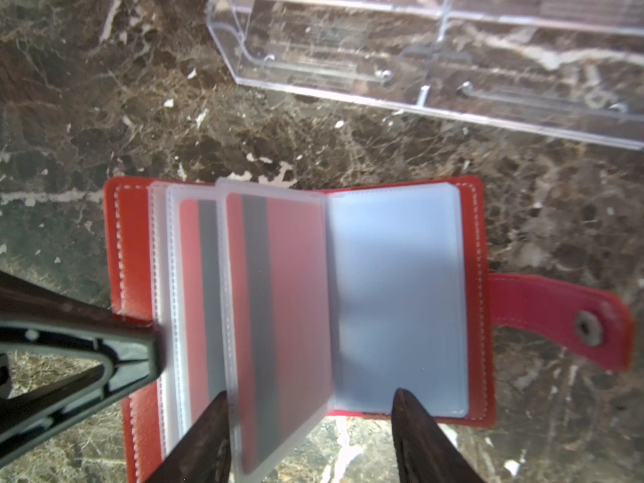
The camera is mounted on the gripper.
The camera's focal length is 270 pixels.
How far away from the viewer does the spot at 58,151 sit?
0.166m.
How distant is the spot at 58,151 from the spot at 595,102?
About 0.289m apart.
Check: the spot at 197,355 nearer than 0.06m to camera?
No.
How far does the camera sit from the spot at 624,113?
Maybe 0.123m.
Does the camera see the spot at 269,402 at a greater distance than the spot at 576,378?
No.
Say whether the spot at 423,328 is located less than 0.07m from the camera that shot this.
No.
